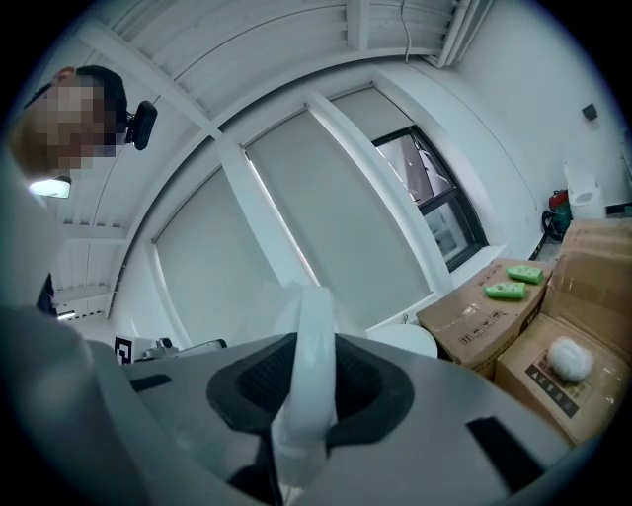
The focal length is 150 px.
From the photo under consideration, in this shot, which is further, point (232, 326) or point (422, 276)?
point (232, 326)

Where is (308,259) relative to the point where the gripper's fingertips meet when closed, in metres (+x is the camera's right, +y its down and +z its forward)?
(-0.053, -0.028, 1.024)

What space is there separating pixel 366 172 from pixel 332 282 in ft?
2.896

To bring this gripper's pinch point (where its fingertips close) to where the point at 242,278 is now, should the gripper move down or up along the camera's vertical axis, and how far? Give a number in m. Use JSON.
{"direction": "down", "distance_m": 0.134}

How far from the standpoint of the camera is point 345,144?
1.039 m

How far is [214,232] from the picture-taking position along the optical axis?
1.220 metres

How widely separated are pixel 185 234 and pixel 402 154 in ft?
7.968

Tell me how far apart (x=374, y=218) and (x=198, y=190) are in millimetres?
1728

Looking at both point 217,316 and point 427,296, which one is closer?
point 427,296

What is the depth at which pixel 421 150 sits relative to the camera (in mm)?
1141

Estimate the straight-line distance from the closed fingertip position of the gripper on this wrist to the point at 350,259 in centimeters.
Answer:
102.0

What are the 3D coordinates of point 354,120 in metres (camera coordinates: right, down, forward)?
(0.346, -1.256, 1.073)

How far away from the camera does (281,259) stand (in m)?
1.013

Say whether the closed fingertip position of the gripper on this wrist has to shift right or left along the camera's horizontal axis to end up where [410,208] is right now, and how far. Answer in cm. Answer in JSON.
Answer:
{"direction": "right", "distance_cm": 62.7}

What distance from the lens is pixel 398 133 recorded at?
107.4cm

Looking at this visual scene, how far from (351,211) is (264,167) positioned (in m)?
0.856

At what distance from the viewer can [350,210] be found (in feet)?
3.561

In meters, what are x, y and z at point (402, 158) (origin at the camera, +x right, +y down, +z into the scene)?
(0.892, -1.014, 1.262)

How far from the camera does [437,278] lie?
86.4cm

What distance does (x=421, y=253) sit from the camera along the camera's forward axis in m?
0.939

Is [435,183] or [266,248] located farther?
[435,183]

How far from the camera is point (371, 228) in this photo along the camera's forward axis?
1067mm

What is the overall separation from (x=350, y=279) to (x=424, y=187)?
1320mm

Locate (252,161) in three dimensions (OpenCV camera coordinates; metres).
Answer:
(-0.591, -0.872, 1.179)

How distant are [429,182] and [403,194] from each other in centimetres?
85.0
